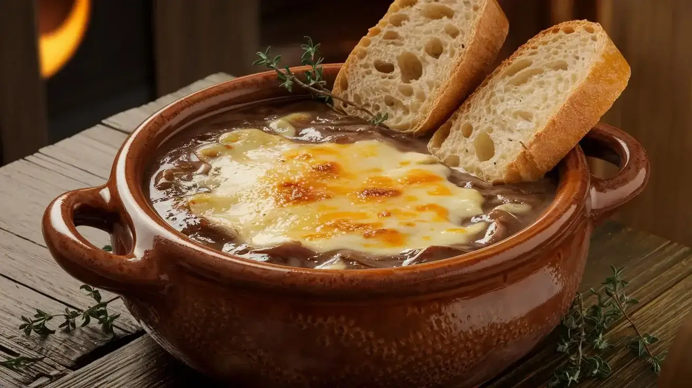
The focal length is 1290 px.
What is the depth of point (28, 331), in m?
0.423
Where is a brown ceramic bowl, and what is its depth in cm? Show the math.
Position in the image: (334, 305)
Edge pixels: (55, 259), (574, 284)
Size in the image = √((574 - 55)² + (284 - 259)²) = 520 px
Physical size ≈ 15.1 cm
Depth = focal length · physical size / size in the image = 1290 · 15.1 / 520 = 37.5 cm
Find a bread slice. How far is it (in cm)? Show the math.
Position in the image: (534, 105)
Edge pixels: (451, 166), (613, 44)
Size in the image = √((613 - 451)² + (166 - 44)²) = 203 px
Physical size ≈ 7.0 cm
Depth = focal length · physical size / size in the image = 1290 · 7.0 / 203 = 44.5 cm
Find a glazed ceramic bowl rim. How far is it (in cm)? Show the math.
Position in the image: (332, 278)
Edge pixels: (117, 192), (588, 209)
Size in the image = √((588 - 117)² + (209 - 192)²) = 471 px
Physical size ≈ 13.8 cm
Depth = focal length · physical size / size in the image = 1290 · 13.8 / 471 = 37.8 cm
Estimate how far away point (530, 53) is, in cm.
46.6
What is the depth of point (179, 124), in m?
0.468
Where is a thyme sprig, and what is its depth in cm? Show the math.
Position in the image: (310, 78)
Edge pixels: (258, 52), (384, 121)
Size in the image = √((384 - 258)² + (121 - 52)²) = 144 px
Physical size ≈ 5.4 cm
Depth = focal length · physical size / size in the image = 1290 · 5.4 / 144 = 48.4 cm
